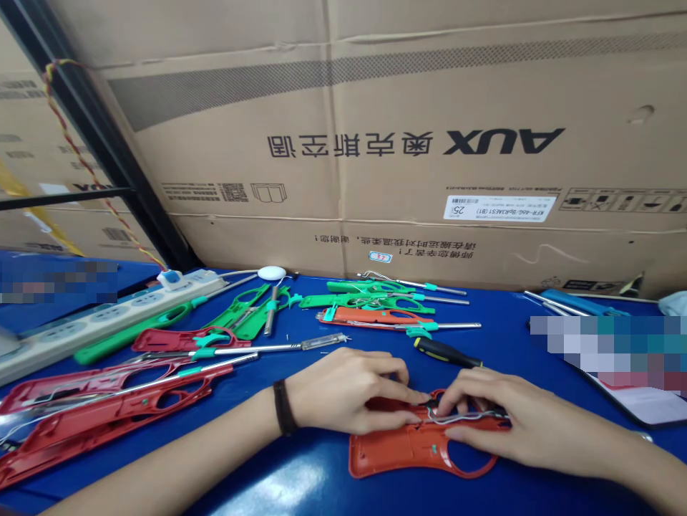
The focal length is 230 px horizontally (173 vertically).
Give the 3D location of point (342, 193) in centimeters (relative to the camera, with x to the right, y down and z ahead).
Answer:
(0.1, -13.8, 37.1)

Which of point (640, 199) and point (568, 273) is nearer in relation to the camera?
point (640, 199)

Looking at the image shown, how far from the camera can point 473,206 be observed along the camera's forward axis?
0.33 m

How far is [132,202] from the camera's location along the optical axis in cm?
47.1

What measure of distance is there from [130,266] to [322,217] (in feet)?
1.81

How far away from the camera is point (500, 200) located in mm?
313

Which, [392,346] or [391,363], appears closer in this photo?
[391,363]

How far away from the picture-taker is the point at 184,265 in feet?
1.87

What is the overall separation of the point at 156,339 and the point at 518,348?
0.51 m

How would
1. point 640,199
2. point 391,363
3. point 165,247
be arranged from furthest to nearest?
point 165,247 → point 640,199 → point 391,363

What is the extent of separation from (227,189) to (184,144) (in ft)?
0.33

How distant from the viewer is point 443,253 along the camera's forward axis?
1.300 feet

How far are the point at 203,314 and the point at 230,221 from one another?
227mm

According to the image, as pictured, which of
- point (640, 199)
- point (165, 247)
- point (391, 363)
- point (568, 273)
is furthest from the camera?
point (165, 247)

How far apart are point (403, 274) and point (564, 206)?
28.3 cm

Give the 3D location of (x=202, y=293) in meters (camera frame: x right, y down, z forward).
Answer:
(-0.251, 0.084, 0.444)

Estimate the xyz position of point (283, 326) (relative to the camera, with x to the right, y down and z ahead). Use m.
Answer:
(-0.090, 0.140, 0.365)

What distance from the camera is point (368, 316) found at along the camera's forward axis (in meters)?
0.35

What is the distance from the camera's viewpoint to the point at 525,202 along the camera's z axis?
305mm

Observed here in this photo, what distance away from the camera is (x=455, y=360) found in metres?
0.27

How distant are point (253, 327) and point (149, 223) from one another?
361 mm

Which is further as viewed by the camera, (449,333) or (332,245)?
(332,245)

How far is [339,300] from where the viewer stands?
15.59 inches
